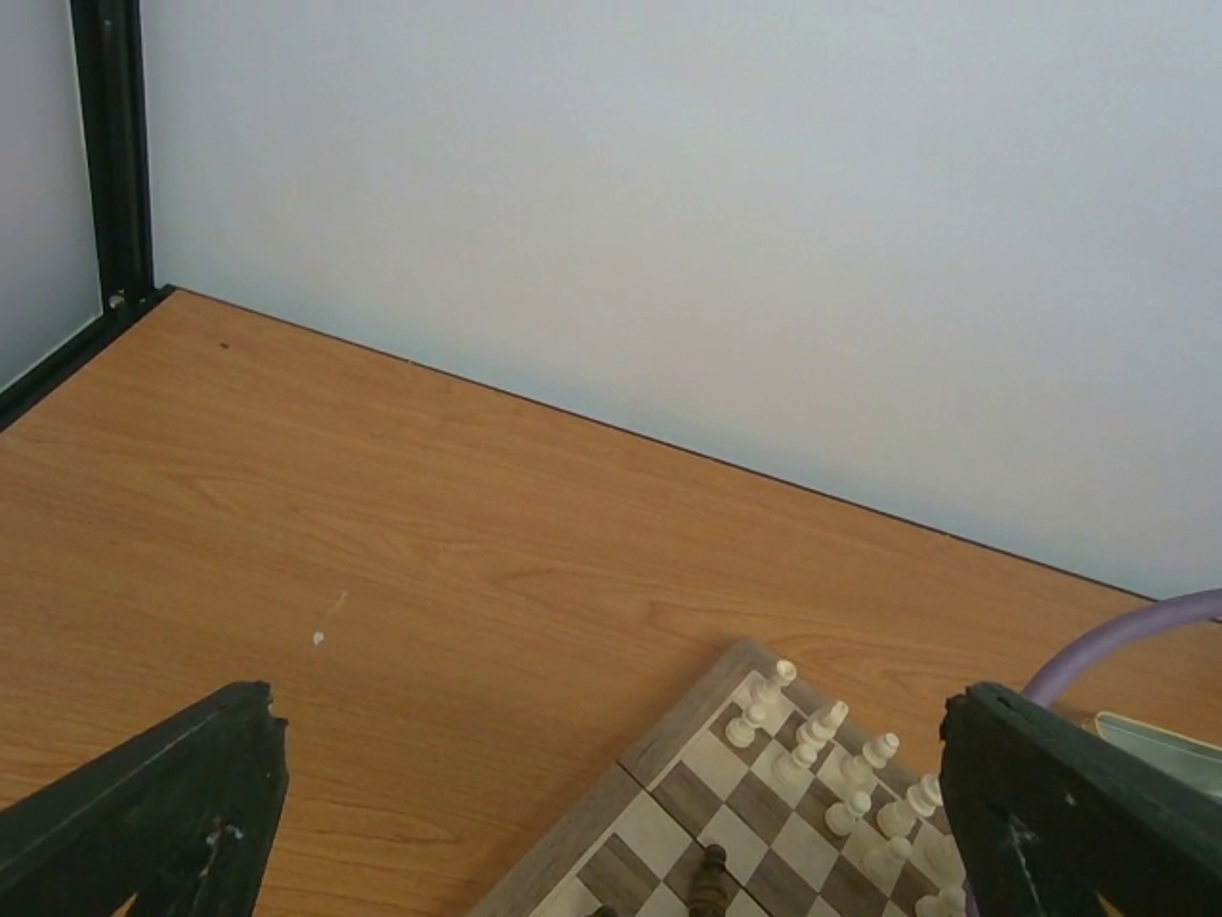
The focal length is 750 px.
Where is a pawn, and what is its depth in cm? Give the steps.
Pixel: (846, 812)
Opposite edges: (831, 829), (866, 794)
Size in pixels = √((866 - 831)² + (829 - 794)²) = 49 px
True size ≈ 2.7 cm
Depth = focal length · true size / size in pixels = 750 · 2.7 / 49 = 41.3 cm
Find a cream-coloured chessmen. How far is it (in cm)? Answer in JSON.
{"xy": [829, 717], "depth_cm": 42.1}
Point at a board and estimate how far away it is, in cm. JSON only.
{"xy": [684, 791], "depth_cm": 38.9}
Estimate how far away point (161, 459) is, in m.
0.472
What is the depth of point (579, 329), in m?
0.636
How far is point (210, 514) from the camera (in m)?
0.452
